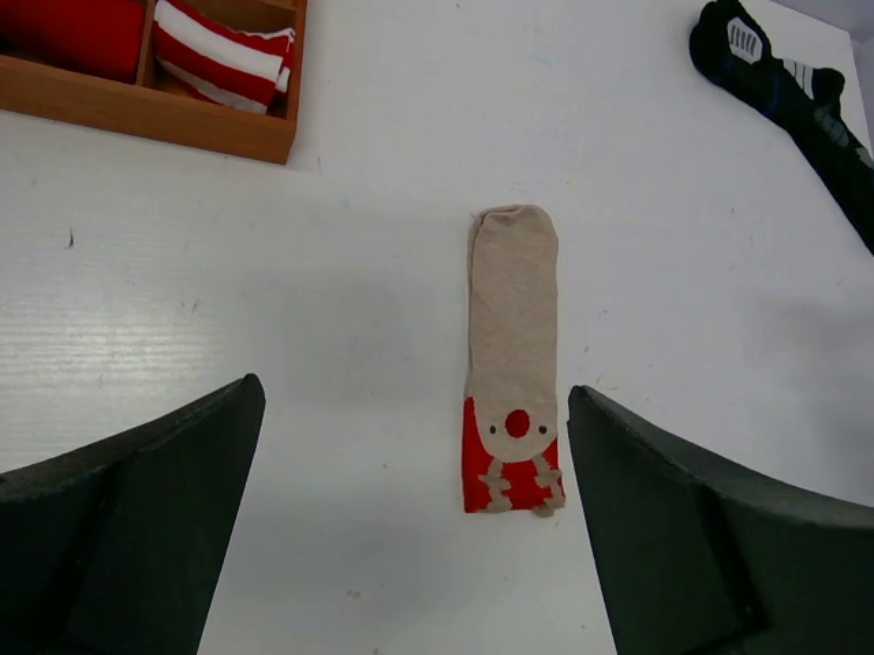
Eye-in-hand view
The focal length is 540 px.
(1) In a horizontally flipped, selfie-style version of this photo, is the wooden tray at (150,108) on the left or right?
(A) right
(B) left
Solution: (A)
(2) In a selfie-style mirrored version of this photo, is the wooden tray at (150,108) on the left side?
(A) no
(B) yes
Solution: (A)
